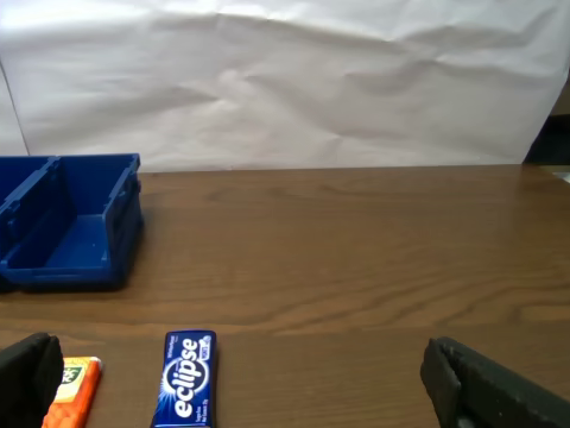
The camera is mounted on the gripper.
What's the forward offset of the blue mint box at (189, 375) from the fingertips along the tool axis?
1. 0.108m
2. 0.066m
1.
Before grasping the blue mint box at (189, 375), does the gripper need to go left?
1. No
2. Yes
2.
